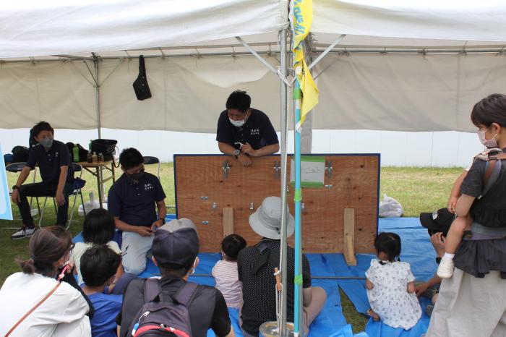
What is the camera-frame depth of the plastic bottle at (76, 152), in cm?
546.5
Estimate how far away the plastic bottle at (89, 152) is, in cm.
548.0
